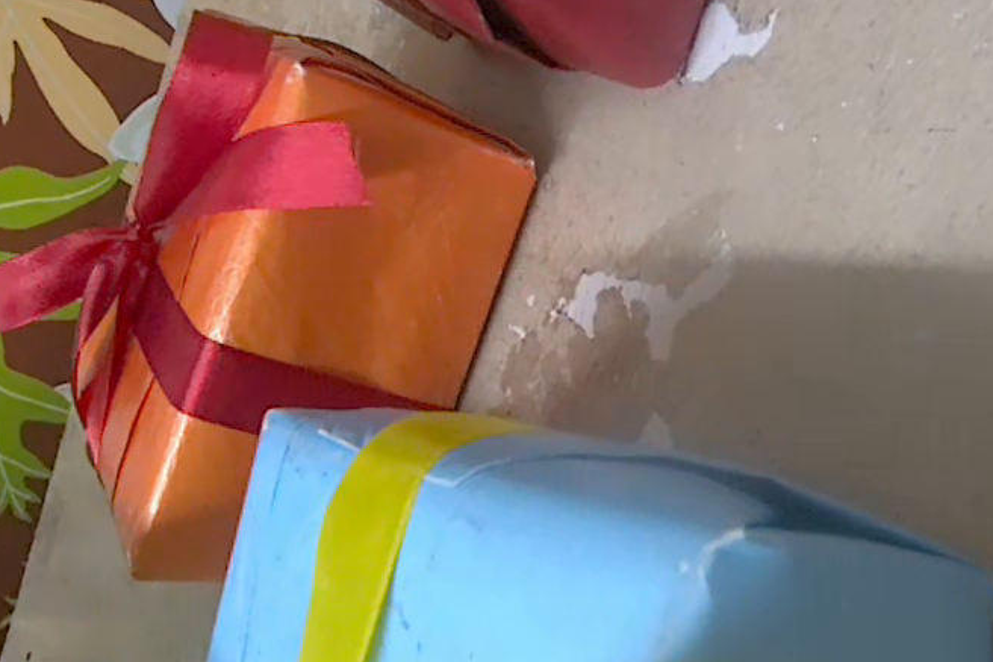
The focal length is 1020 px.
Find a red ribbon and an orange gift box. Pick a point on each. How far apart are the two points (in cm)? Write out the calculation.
Red ribbon: pixel (218, 165), depth ≈ 27.7 cm
Orange gift box: pixel (300, 273), depth ≈ 27.0 cm
Offset across the image ≈ 3.7 cm
Depth offset = 27.7 - 27.0 = 0.7 cm
Total distance = √(offset across the image² + depth offset²) = √(3.7² + 0.7²) = 3.8 cm
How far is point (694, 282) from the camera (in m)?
0.248
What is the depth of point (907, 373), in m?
0.197
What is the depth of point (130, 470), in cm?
27.9
